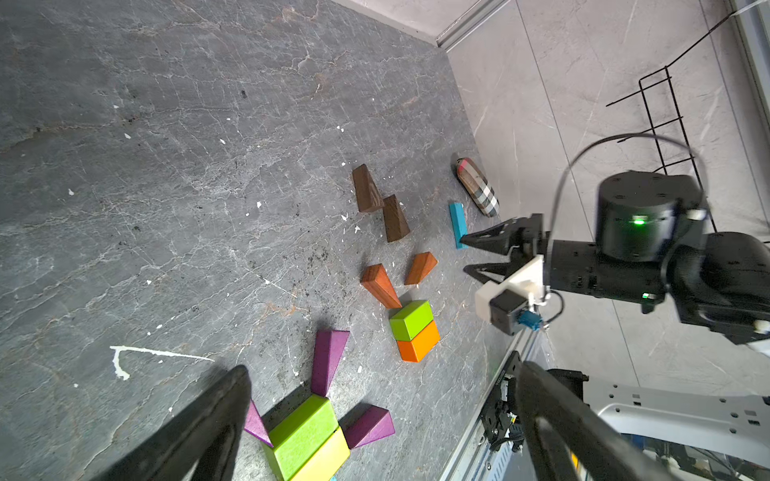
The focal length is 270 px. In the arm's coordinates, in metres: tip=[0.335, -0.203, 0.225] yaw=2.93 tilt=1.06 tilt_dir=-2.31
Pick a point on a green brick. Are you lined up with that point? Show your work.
Green brick: at (303, 431)
Going straight down, the gripper lands at: (226, 360)
Error right in the picture ≈ 0.067 m
Error up in the picture ≈ -0.056 m
Picture right, in the arm's axes = (cos(yaw), sin(yaw)) = (cos(2.93), sin(2.93)) = (-0.978, 0.210)
Picture up, in the arm's axes = (-sin(yaw), cos(yaw)) = (-0.210, -0.978)
Move = error right × picture right + error up × picture up = 0.067 × (-0.978, 0.210) + (-0.056) × (-0.210, -0.978) = (-0.054, 0.069) m
Target = tip + move = (0.335, -0.203) + (-0.054, 0.069) = (0.281, -0.134) m
Length of the move = √((-0.054)² + 0.069²) = 0.088 m
Lined up (within 0.02 m)? 0.088 ≥ 0.02, so no
